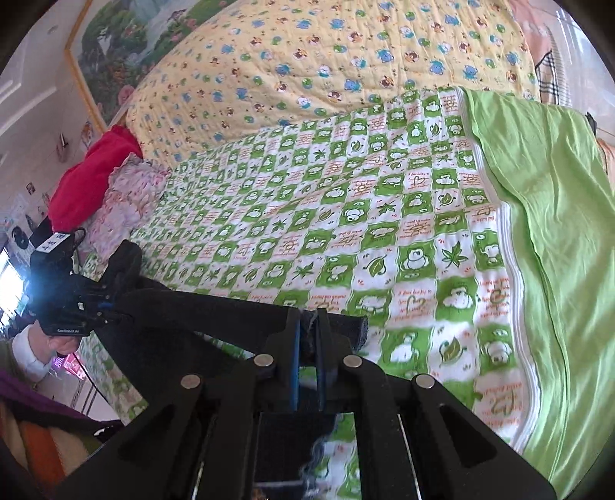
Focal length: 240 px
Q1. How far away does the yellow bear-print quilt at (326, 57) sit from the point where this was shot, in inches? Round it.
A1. Looks like 15 in.

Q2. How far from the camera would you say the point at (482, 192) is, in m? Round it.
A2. It's about 0.23 m away.

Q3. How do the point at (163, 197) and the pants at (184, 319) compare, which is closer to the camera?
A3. That would be the pants at (184, 319).

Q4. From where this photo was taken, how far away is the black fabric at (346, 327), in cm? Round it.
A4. 14 cm or so.

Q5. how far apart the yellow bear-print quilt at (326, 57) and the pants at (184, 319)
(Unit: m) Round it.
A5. It comes to 0.55 m.

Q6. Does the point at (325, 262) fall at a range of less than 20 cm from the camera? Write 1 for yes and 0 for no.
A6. 0

